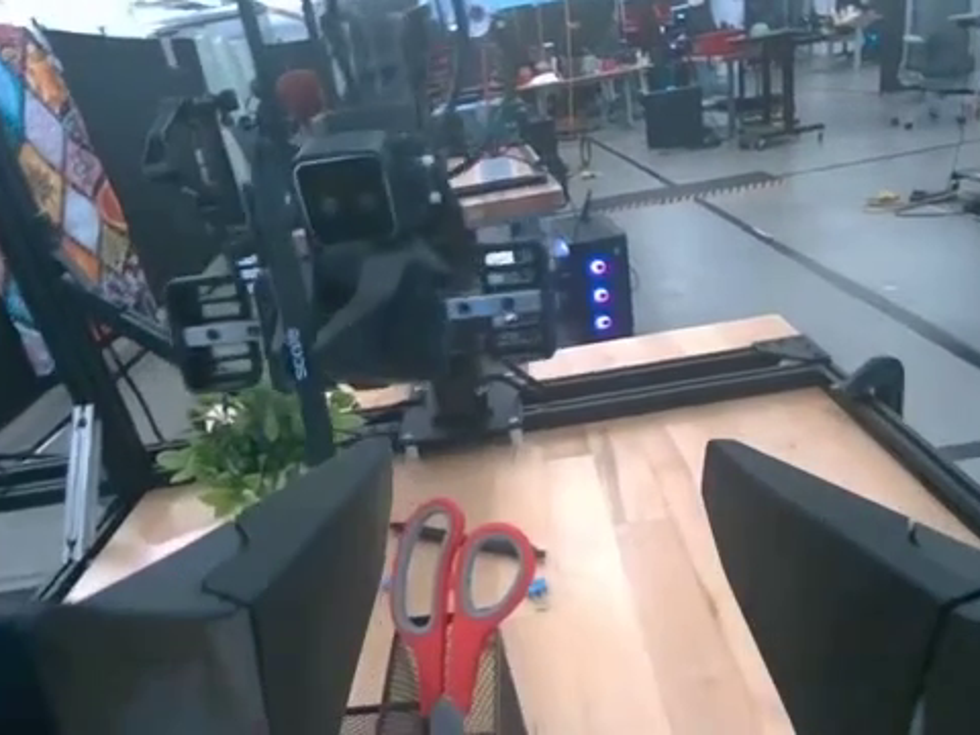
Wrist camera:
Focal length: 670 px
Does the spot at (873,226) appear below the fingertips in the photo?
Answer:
no
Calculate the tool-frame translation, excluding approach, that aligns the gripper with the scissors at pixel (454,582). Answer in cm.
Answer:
left 3.1 centimeters, then down 16.5 centimeters
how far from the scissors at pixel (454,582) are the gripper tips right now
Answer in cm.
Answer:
24.6 centimeters
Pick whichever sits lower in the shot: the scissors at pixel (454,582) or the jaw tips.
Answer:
the scissors at pixel (454,582)
